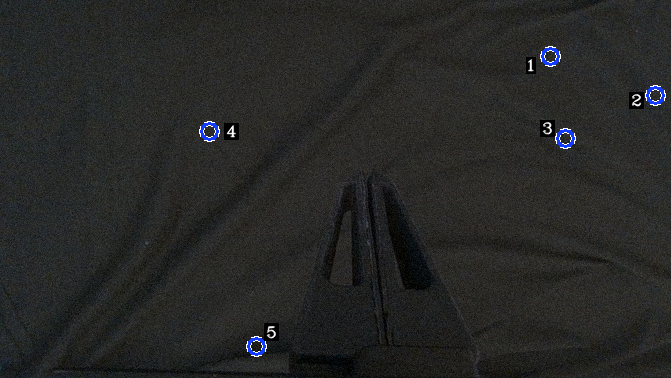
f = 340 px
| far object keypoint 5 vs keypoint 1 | keypoint 1 |
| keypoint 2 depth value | 309 millimeters |
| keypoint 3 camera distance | 283 millimeters |
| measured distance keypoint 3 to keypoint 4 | 282 millimeters |
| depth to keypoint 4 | 218 millimeters |
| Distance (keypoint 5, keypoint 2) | 407 millimeters |
